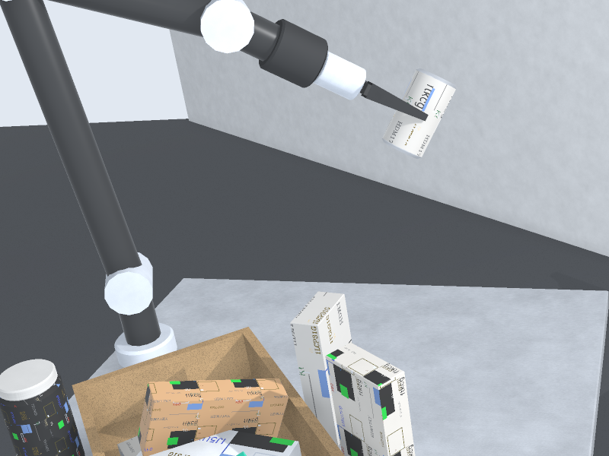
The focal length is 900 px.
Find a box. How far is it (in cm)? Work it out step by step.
Position in the image: (208, 410)
Endpoints: (141, 418), (283, 415)
Size in pixels = √((283 − 141)² + (418 − 415)²) = 142 px
Physical size ≈ 17.4 cm
Distance from the camera = focal length × physical size / size in pixels = 900 × 17.4 / 142 = 110.3 cm
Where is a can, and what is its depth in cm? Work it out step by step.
Position in the image: (426, 100)
Endpoints: (400, 150), (437, 76)
Size in pixels = √((437 − 400)² + (150 − 76)²) = 83 px
Physical size ≈ 12.0 cm
Distance from the camera = focal length × physical size / size in pixels = 900 × 12.0 / 83 = 130.1 cm
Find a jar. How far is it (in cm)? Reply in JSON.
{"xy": [38, 410], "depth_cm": 112.4}
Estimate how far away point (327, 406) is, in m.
1.130
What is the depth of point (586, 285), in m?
3.270
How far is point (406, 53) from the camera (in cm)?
397.7
